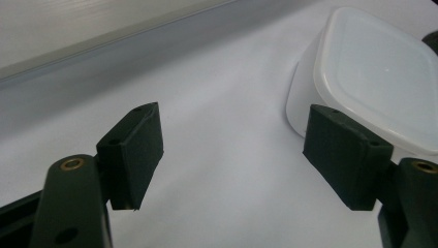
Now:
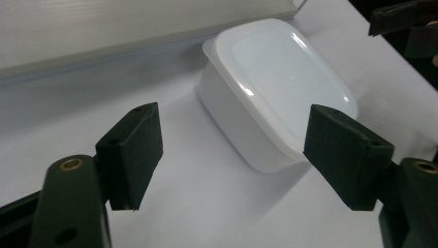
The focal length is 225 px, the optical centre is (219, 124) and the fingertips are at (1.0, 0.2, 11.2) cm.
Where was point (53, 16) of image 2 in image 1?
[50, 9]
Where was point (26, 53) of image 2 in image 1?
[27, 49]
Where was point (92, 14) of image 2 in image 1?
[90, 2]
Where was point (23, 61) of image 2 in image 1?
[25, 57]
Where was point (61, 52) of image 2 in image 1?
[61, 44]
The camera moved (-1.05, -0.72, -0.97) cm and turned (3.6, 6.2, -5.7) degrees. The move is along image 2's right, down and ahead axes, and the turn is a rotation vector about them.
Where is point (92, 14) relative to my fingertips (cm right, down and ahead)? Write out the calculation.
In image 1: (90, 2)
Lens distortion: small
Without the rotation = (90, 2) rotated by (-3.6, -6.2, 5.7) degrees = (74, -1)
Shift in x = 74 − 92 = -18 px
Pixels from centre = 74 − 219 = -145 px
Depth = (focal length × move right − pixels from centre × move ahead) / shift = (225 × (-1.05) − (-145) × (-0.97)) / (-18) = (-236.25 − 140.65) / (-18) = -376.9 / (-18) = 20.9 cm
Right of the camera = (x − centre x) × depth / focal length = (92 − 219) × 20.9 / 225 = -11.8 cm
Down from the camera = (y − centre y) × depth / focal length = (14 − 124) × 20.9 / 225 = -10.2 cm
Offset = (right, down, depth) − fingertips = (-11.8, -10.2, 20.9) − (1.0, 0.2, 11.2) = (-12.8, -10.4, 9.7) cm
Would closing now pinch that exact spot? no
